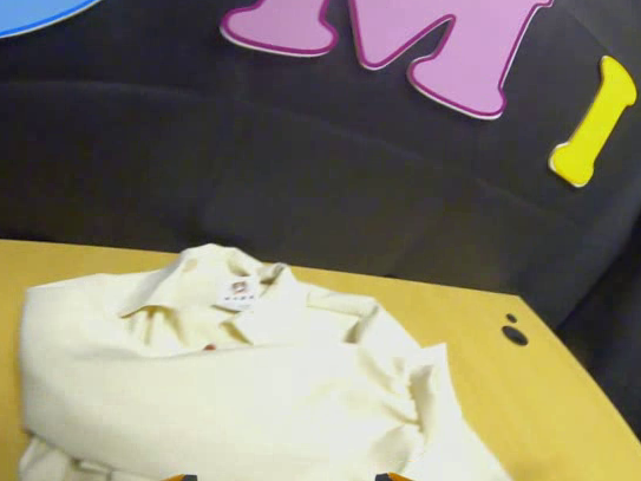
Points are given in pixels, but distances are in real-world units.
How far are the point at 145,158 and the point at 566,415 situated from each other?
68.1cm

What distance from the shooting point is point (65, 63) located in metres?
0.297

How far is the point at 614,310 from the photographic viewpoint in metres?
0.681

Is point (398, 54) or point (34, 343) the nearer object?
point (34, 343)

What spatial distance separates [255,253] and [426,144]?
28.6 centimetres

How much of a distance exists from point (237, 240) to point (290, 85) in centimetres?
24.4

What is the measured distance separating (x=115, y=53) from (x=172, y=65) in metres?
0.067

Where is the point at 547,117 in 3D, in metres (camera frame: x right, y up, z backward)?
(0.326, 0.219, -0.453)

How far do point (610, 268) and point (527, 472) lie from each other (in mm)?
666

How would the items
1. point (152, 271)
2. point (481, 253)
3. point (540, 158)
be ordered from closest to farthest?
1. point (152, 271)
2. point (540, 158)
3. point (481, 253)

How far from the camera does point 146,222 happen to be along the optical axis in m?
0.461

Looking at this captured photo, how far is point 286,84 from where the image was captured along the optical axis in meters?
0.380

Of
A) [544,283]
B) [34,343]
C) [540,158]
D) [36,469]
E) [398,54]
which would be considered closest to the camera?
[36,469]

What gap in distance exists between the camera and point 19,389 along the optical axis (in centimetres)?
22.7

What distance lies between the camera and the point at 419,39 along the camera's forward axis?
0.362 meters

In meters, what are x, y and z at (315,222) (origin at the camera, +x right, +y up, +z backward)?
(-0.006, 0.028, -0.509)

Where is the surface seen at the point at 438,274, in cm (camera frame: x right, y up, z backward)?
(20.2, -6.0, -62.1)

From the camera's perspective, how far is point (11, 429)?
0.187m

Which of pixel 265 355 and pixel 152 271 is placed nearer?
pixel 265 355

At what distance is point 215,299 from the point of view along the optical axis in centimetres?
42.7

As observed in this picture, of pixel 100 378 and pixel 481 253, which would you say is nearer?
pixel 100 378

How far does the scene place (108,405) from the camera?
0.210m

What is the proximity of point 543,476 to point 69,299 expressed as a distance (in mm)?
576
